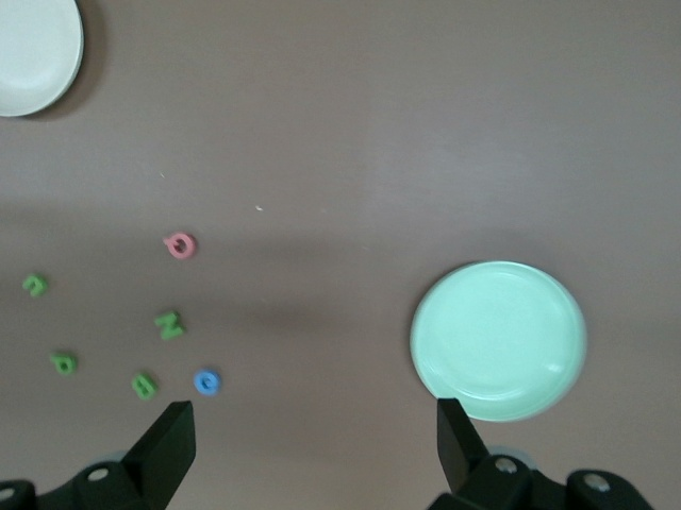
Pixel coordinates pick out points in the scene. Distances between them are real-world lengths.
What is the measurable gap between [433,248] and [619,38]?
1.028ft

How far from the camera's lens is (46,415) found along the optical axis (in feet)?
1.92

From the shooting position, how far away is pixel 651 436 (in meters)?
0.51

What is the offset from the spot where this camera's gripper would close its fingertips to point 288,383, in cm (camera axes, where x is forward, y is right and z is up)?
(38.0, -6.1, -10.8)

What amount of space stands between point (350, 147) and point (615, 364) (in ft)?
1.39

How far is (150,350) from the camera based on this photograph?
0.56 meters

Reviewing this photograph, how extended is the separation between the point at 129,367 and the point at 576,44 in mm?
692

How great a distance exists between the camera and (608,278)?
49.4cm

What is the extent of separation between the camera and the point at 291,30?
1.609 ft

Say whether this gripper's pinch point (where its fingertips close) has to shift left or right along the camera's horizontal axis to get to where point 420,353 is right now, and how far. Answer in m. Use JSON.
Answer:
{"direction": "right", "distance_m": 0.106}

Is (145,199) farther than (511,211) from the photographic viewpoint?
Yes

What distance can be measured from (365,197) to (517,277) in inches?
8.25

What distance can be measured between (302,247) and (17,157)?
15.68 inches

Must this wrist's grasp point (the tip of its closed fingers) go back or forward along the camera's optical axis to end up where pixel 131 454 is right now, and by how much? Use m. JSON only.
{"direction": "back", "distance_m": 0.050}

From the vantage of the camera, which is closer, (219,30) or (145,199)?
(219,30)

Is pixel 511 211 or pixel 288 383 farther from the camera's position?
pixel 288 383

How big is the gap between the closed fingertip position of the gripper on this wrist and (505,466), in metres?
0.08

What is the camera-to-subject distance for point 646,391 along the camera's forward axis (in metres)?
0.51

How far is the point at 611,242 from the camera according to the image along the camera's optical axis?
488 mm

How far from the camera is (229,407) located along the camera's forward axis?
556mm

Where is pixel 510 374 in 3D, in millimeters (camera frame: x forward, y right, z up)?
(514, 210, -148)

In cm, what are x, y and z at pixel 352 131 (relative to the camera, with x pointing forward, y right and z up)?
(49.8, 1.2, 15.2)

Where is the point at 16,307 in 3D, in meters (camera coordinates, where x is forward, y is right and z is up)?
(0.566, -0.454, -0.071)

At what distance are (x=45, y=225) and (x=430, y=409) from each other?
0.57 meters

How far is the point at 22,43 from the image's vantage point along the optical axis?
515 millimetres
